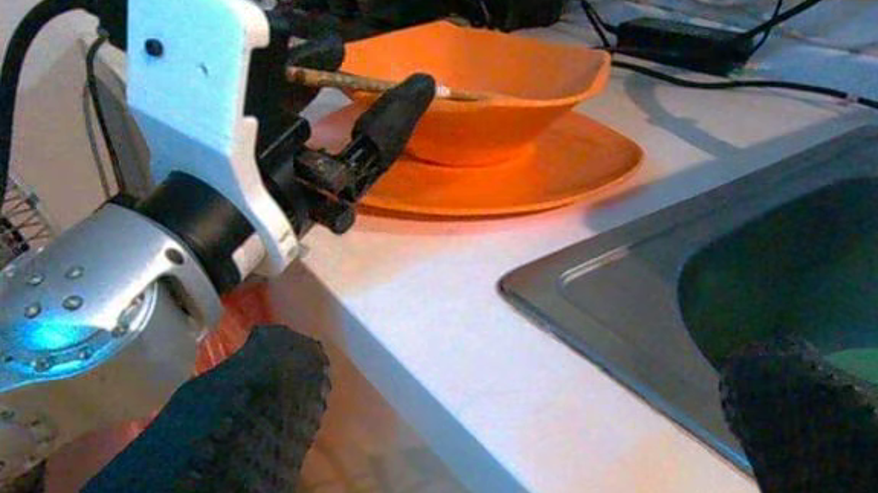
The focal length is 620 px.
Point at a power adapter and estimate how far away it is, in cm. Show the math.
Pixel: (687, 46)
Opposite edges: (615, 33), (749, 57)
Size in the image = √((749 - 615)² + (57 - 33)²) = 136 px
Actual size ≈ 13.8 cm
Depth = focal length × actual size / size in the image = 620 × 13.8 / 136 = 62.9 cm
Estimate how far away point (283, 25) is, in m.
0.199
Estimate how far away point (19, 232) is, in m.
0.427
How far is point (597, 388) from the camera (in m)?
0.244
